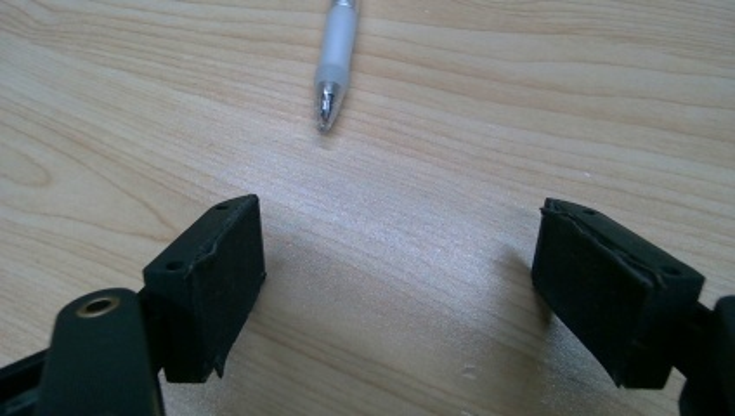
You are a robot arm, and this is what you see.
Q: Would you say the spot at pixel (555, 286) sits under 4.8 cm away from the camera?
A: No.
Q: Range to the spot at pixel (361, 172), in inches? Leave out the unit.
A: 5
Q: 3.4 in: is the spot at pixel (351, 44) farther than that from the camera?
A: Yes.
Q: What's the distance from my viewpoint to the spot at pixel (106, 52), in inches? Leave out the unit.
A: 6
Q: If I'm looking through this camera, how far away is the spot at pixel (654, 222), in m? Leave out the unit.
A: 0.11
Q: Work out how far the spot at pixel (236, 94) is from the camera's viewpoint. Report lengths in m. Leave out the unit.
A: 0.13
